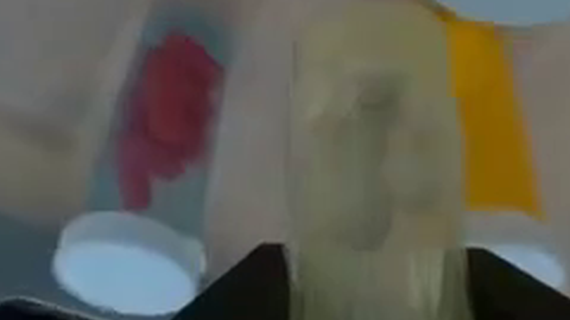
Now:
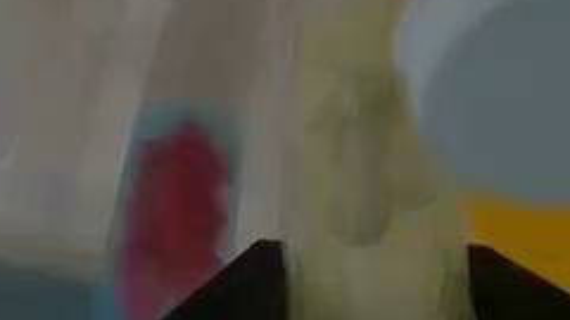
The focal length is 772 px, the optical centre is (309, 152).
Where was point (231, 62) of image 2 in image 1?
[234, 10]
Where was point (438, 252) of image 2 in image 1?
moved
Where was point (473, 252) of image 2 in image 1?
on the gripper
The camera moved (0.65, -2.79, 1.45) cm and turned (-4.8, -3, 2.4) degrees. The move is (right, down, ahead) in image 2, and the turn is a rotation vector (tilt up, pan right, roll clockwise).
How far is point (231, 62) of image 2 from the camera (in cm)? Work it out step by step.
Match in image 1: (234, 10)
Lens distortion: small
With the camera's turn undone = (234, 10) rotated by (4.8, 3, -2.4) degrees = (266, -55)
Disparity in y = -55 − 62 = -117 px
Pixels from centre = -55 − 152 = -207 px
Depth = (focal length × move down − pixels from centre × move ahead) / disparity = (772 × (-2.79) − (-207) × 1.45) / (-117) = (-2153.88 − (-300.15)) / (-117) = -1853.73 / (-117) = 15.8 cm
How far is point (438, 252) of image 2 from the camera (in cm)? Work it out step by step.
Match in image 1: it moved, so can't triangulate
Estimated depth ≈ 9.2 cm
